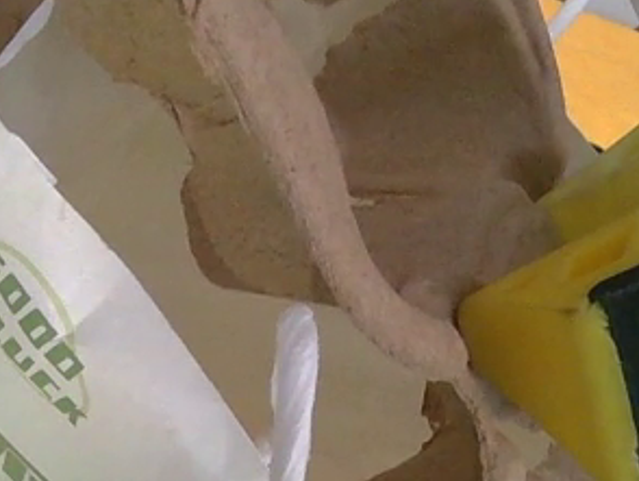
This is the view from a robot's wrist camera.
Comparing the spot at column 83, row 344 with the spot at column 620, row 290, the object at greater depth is the spot at column 83, row 344.
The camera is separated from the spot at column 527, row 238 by 15.3 centimeters.
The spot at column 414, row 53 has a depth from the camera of 17.9 centimeters.
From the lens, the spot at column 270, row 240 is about 14.1 centimeters away.
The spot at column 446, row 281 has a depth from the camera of 14.0 centimeters.
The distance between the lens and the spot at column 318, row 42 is 18.2 centimeters.
